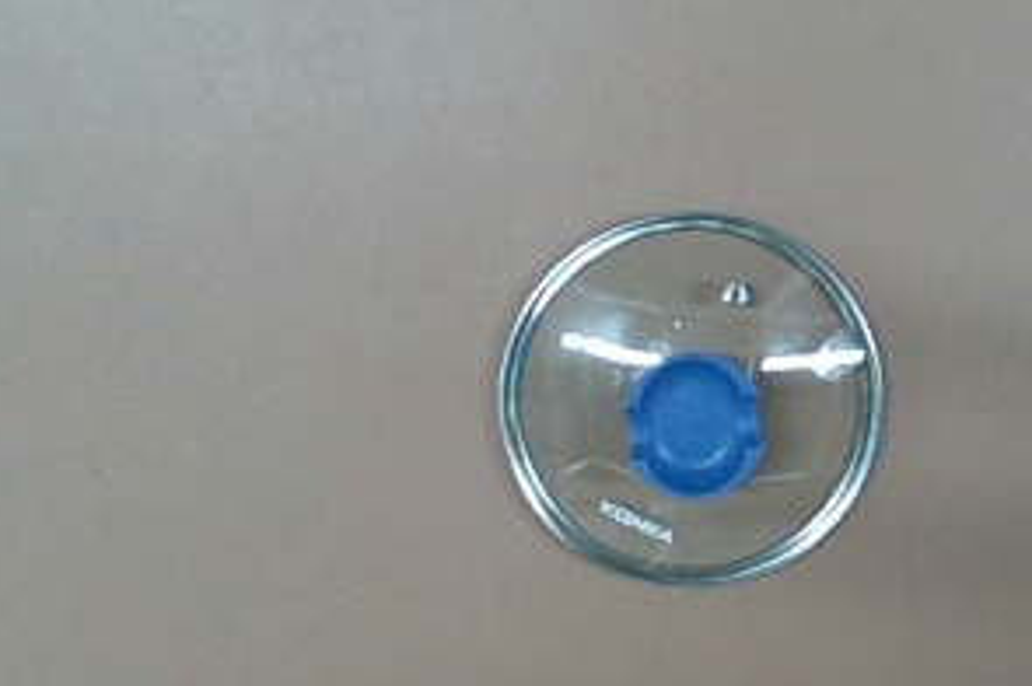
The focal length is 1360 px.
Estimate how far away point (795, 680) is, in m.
0.642
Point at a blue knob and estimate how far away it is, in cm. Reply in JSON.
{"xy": [694, 411], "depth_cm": 55.7}
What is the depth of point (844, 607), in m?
0.636
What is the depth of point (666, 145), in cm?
59.8
